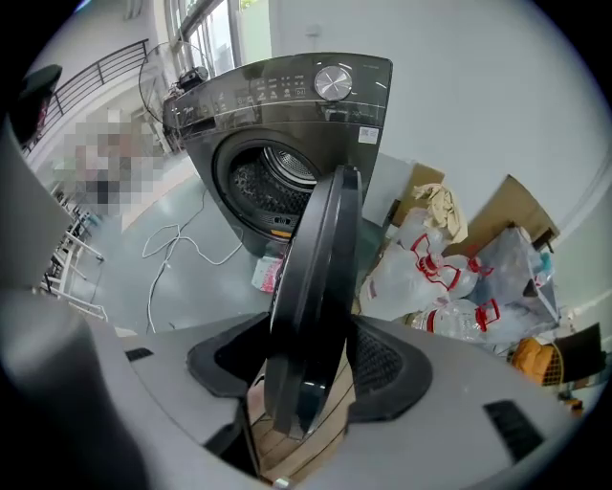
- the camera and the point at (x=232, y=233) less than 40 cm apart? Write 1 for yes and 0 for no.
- 0
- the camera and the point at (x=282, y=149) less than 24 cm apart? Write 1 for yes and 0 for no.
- 0
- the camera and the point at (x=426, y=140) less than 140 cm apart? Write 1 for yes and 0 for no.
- 1
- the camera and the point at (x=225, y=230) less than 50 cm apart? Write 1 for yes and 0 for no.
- 0
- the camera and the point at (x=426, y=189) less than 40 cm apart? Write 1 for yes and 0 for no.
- 0
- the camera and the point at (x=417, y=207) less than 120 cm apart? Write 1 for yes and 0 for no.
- 1
